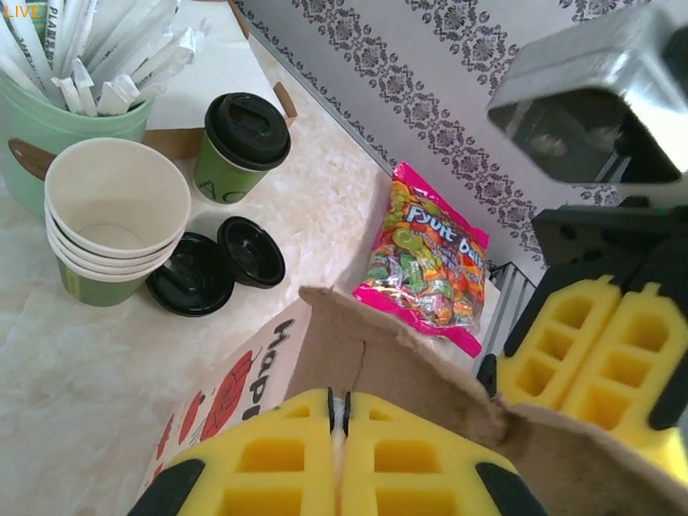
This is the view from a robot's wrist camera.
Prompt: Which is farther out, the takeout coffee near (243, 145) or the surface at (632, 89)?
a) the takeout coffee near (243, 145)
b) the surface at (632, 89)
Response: a)

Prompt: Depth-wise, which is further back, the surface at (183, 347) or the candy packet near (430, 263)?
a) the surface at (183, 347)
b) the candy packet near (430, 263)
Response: b)

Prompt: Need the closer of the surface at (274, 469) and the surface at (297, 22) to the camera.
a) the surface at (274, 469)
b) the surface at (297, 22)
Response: a)

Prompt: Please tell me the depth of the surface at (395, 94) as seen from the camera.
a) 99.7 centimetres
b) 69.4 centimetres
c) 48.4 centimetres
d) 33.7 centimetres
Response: b)

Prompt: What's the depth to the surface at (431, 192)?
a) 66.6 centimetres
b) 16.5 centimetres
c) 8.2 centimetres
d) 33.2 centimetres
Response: a)

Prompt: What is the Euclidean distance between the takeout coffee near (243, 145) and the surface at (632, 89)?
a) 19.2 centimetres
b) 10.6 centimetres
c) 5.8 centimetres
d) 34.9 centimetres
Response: d)

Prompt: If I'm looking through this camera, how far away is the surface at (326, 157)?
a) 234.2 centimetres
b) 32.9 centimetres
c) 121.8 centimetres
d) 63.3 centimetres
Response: d)

